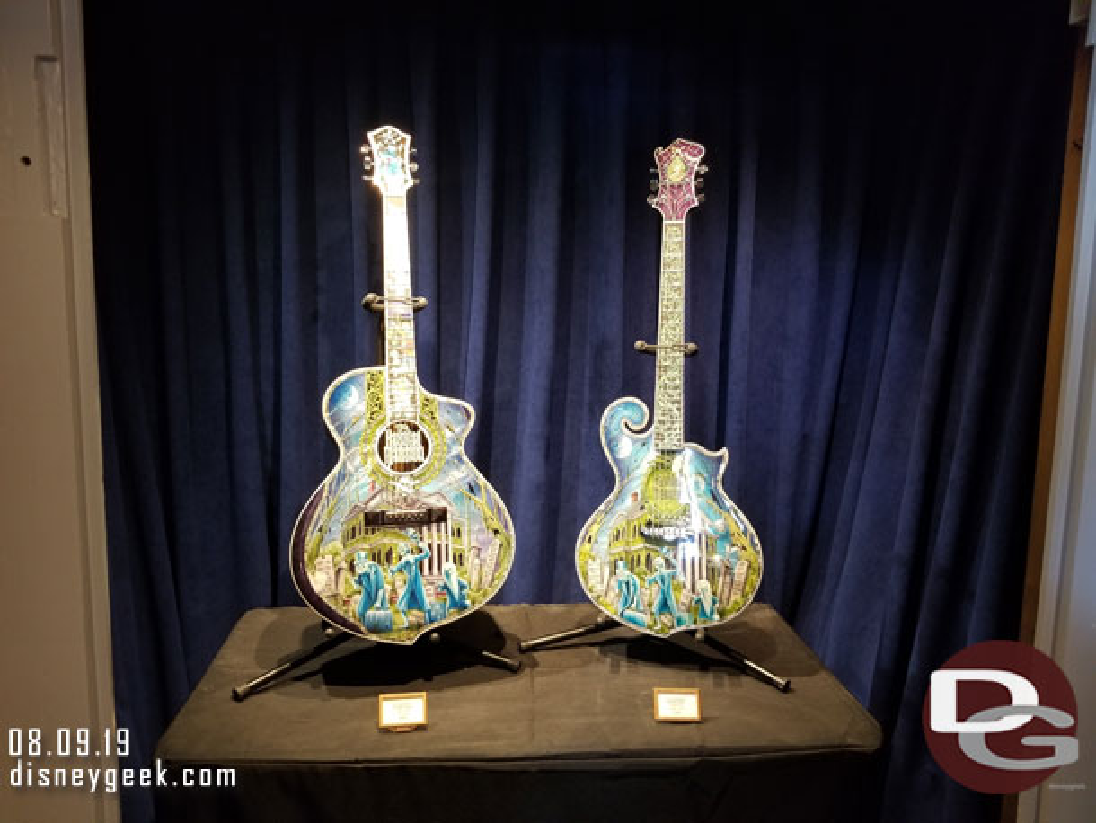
the guitar neck at column 671, row 340 width (real) ... 0.05 m.
the guitar neck at column 671, row 340 range from camera ... 2.34 m.
the black guitar stand at column 344, row 637 distance from viewpoint ... 2.41 m.
